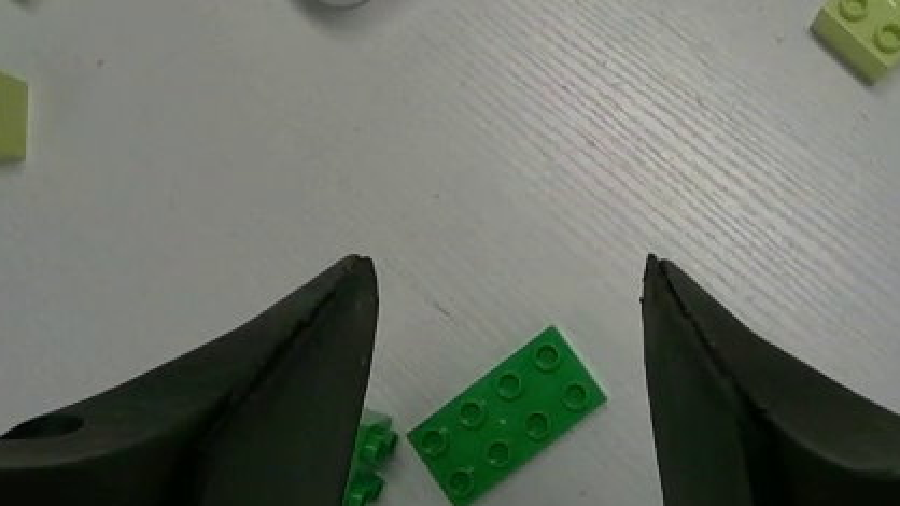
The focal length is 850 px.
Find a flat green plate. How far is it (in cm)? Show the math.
Position in the image: (507, 418)
Edge pixels: (432, 474), (583, 360)
Size in pixels = √((583 − 432)² + (474 − 360)²) = 189 px
Real size ≈ 6.4 cm
Distance from the camera = focal length × real size ÷ size in pixels = 850 × 6.4 ÷ 189 = 28.8 cm
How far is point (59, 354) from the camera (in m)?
0.315
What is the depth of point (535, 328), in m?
0.300
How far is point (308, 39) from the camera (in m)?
0.328
